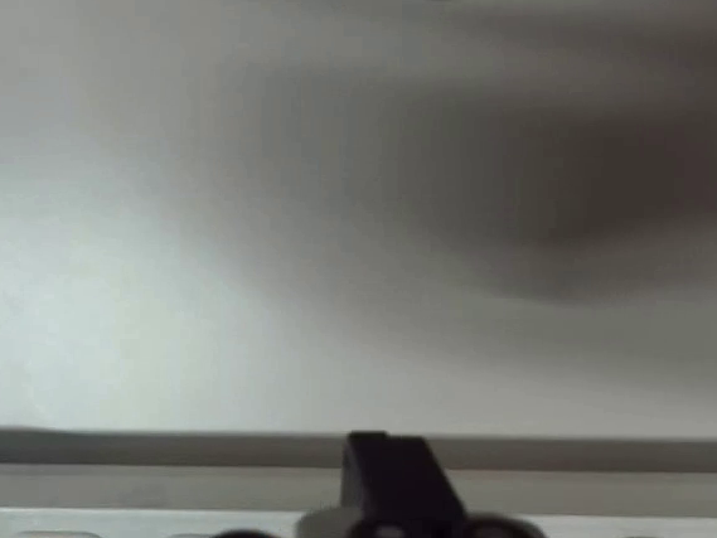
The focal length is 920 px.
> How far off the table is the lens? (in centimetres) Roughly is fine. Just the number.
25
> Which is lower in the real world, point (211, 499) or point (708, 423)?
point (708, 423)
